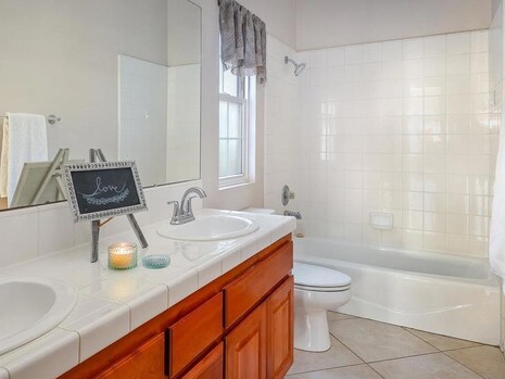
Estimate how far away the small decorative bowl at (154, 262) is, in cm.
122.3
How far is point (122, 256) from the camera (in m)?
1.20
